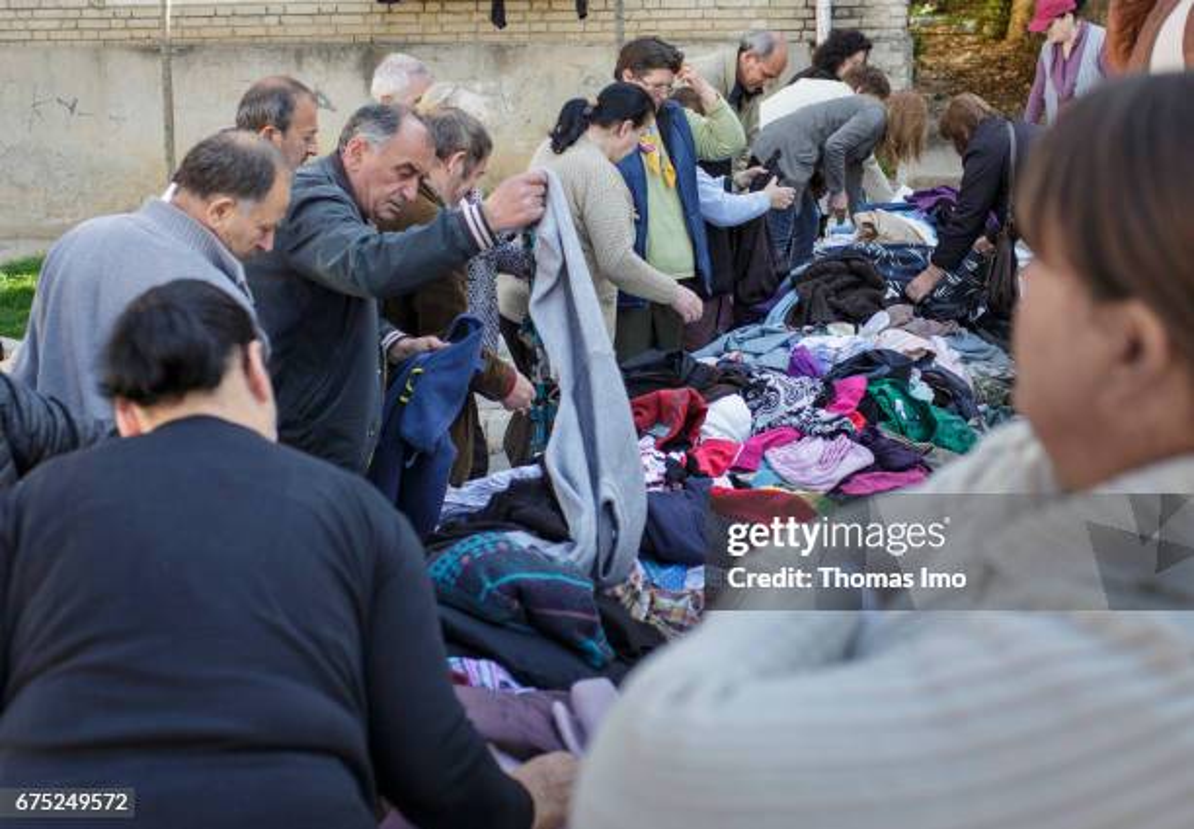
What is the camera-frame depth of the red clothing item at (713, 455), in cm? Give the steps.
Opposite edges: (690, 452), (739, 452)
Real span parallel to the image plane: about 16.1 cm
Span in the image = 739 - 690 = 49 px
Focal length: about 1590 px
Depth = focal length * real span / span in the image = 1590 * 16.1 / 49 = 522.4 cm
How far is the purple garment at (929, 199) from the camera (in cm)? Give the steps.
Opposite edges: (906, 202), (957, 191)
Real span parallel to the image plane: about 28.4 cm
Span in the image = sqrt((957 - 906)^2 + (202 - 191)^2) = 52 px
Depth = focal length * real span / span in the image = 1590 * 28.4 / 52 = 868.4 cm
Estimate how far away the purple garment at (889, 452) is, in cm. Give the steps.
Opposite edges: (859, 436), (927, 471)
Real span parallel to the image plane: about 25.9 cm
Span in the image = sqrt((927 - 859)^2 + (471 - 436)^2) = 76 px
Depth = focal length * real span / span in the image = 1590 * 25.9 / 76 = 541.9 cm
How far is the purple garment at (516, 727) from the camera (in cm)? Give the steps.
Opposite edges: (454, 690), (565, 697)
Real span parallel to the image plane: about 21.5 cm
Span in the image = sqrt((565 - 454)^2 + (697 - 690)^2) = 111 px
Depth = focal length * real span / span in the image = 1590 * 21.5 / 111 = 308.0 cm
